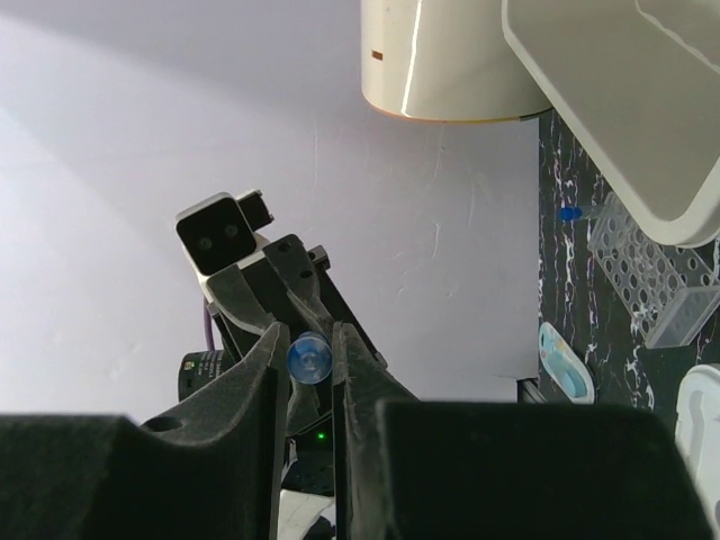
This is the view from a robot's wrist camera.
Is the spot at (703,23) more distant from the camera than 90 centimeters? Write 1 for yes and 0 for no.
0

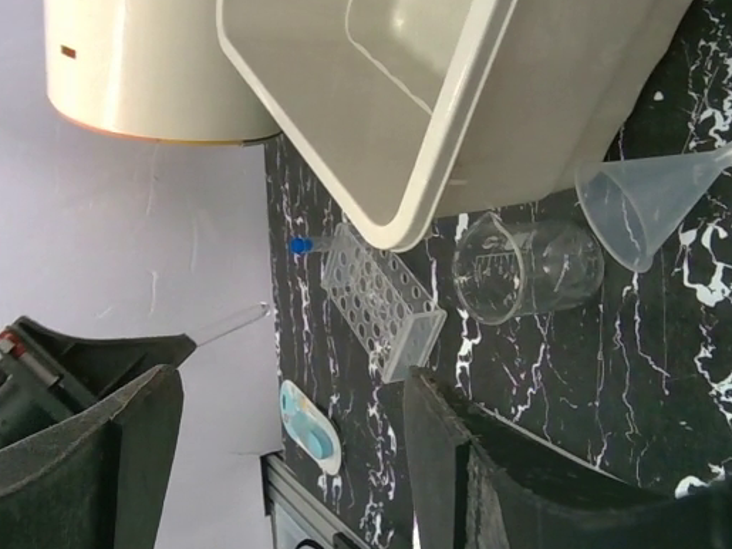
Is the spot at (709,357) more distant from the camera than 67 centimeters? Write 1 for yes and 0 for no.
0

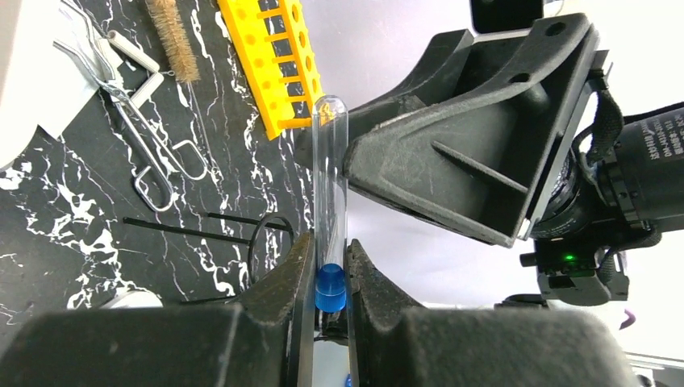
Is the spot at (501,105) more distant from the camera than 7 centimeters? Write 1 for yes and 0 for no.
1

